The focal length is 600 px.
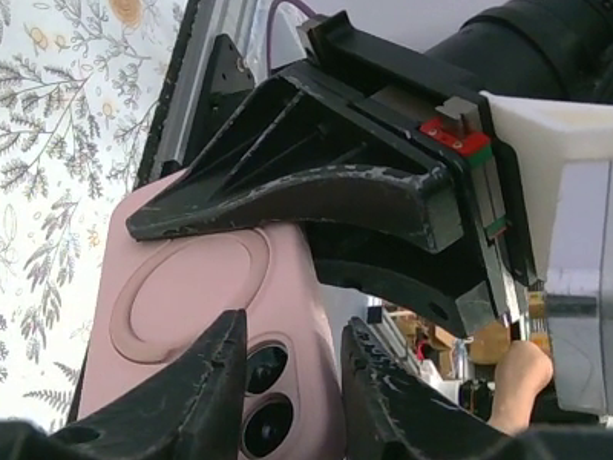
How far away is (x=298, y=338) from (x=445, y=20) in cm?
76.2

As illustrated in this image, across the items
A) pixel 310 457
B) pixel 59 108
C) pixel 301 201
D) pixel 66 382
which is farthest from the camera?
pixel 59 108

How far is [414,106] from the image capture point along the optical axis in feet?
0.548

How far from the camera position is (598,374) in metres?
0.113

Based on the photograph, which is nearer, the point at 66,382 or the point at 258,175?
the point at 258,175

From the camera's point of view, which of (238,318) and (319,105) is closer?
(238,318)

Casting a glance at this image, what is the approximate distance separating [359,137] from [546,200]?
5.5 cm

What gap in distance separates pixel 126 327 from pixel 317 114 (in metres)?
0.091

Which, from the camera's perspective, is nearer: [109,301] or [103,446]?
[103,446]

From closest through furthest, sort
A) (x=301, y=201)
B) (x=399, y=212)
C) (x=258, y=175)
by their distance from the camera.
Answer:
(x=399, y=212), (x=301, y=201), (x=258, y=175)

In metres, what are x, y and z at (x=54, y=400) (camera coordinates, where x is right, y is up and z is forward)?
(-0.148, -0.101, 0.345)

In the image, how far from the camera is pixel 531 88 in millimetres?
178

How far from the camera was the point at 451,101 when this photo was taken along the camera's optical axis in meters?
0.149

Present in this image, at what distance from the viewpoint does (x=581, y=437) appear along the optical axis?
0.112ft

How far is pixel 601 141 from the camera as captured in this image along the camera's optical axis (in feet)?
0.406

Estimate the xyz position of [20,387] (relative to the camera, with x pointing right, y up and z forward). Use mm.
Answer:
(-159, -87, 325)

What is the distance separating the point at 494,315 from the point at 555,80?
0.072 metres

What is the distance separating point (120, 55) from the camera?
0.446m

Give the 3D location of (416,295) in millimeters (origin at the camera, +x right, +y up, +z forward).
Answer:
(33, -19, 178)

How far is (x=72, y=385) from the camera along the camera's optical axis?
0.360 metres

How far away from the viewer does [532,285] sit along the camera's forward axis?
0.573 ft

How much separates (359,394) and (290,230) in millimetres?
98

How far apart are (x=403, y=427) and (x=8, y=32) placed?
0.360m
